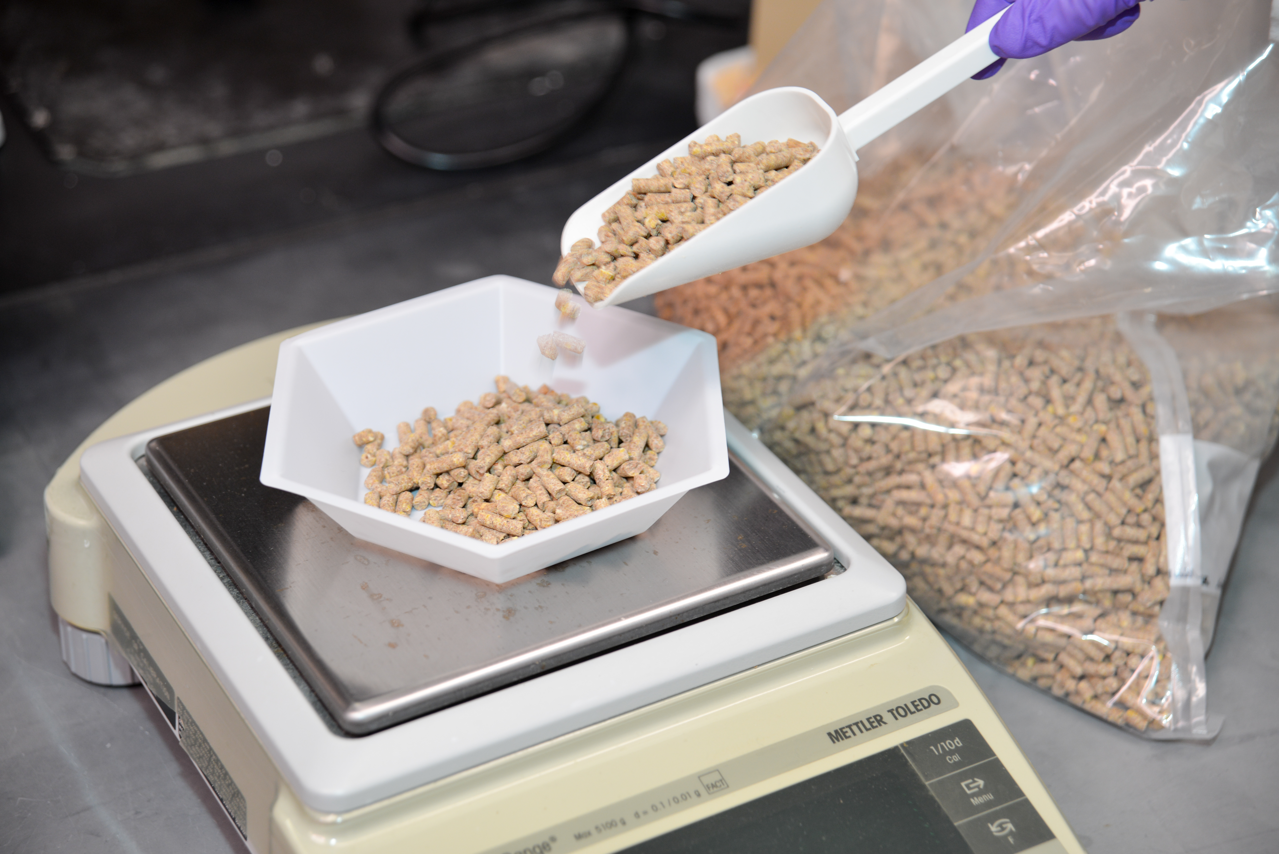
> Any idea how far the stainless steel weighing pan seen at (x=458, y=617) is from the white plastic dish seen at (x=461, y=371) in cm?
I'd say 11.1 centimeters.
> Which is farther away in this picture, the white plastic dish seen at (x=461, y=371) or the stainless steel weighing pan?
The white plastic dish sits farther back.
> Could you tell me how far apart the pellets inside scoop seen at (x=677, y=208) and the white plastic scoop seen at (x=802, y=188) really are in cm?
~4.5 centimeters
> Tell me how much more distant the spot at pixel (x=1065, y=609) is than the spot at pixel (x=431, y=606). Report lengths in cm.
Just about 8.5 centimeters.
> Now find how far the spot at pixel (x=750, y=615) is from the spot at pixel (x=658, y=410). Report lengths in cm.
Somewhere around 9.1 centimeters.
